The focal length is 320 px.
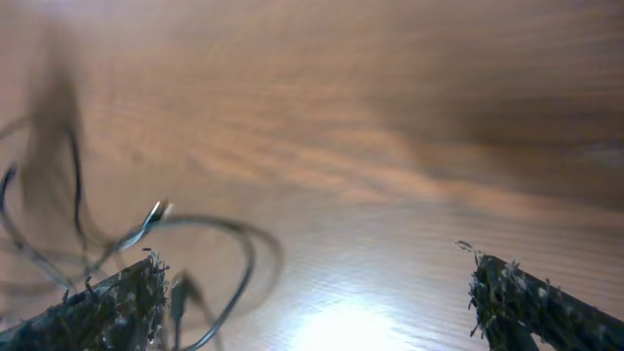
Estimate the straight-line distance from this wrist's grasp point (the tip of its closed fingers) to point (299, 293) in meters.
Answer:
0.15

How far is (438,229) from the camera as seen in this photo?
0.676 feet

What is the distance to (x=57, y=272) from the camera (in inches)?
14.54

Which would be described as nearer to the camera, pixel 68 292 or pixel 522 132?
pixel 522 132

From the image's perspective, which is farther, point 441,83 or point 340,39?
point 340,39

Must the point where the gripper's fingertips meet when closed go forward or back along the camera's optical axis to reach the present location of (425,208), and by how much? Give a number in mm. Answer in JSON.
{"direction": "forward", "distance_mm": 117}

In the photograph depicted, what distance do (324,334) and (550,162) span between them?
0.608ft

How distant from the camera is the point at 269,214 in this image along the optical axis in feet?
0.85

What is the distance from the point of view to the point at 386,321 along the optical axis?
21.1 centimetres

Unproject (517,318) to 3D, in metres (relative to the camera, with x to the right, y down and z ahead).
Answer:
(0.046, 0.032, 0.070)

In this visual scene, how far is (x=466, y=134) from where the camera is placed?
208mm

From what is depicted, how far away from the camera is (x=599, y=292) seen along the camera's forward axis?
0.553 ft

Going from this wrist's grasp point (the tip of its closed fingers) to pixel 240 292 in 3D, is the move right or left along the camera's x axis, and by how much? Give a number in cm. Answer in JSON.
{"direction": "left", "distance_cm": 5.7}

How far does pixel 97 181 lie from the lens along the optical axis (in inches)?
14.27

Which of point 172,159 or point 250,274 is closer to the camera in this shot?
point 250,274

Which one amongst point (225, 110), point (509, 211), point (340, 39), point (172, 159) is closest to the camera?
point (509, 211)

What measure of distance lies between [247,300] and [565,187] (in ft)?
0.77

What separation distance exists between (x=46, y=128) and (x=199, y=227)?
31.2cm

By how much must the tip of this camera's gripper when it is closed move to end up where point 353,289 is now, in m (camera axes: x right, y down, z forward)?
(0.032, 0.047, 0.128)

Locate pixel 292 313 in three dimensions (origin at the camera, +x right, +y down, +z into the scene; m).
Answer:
(-0.012, 0.106, 0.239)

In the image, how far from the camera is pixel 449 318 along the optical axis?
0.642 ft

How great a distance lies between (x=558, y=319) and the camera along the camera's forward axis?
6.2 cm

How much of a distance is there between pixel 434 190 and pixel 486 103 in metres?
0.07

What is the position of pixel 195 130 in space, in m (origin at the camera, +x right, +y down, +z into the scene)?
(-0.111, -0.043, 0.310)

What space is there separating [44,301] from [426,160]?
45.3 cm

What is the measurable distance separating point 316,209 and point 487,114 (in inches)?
5.30

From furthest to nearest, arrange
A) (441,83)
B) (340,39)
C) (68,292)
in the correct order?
(68,292), (340,39), (441,83)
